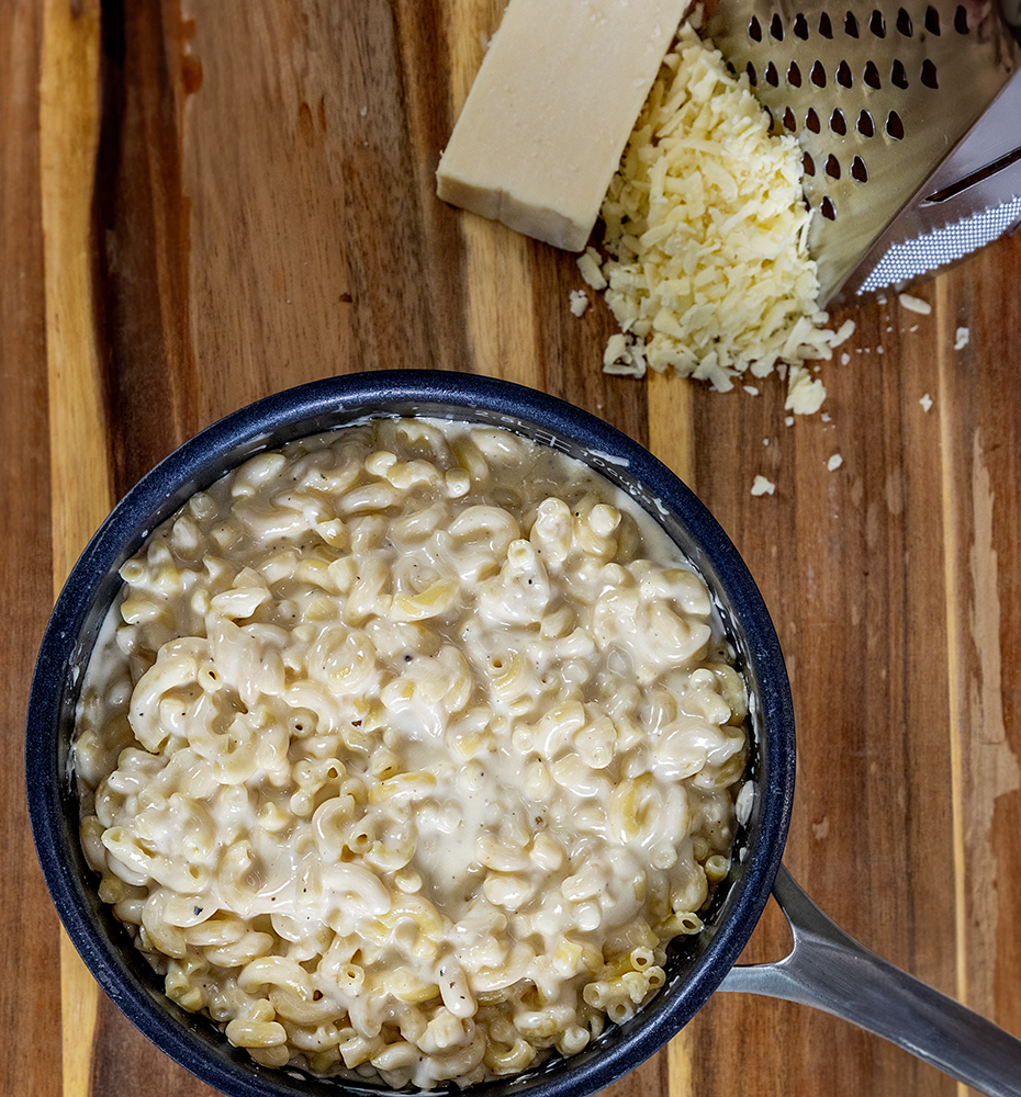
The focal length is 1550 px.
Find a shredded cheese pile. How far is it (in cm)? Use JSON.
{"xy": [710, 237], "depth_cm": 45.2}
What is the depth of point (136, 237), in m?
0.459
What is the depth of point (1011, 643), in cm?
48.2
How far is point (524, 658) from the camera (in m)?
0.389
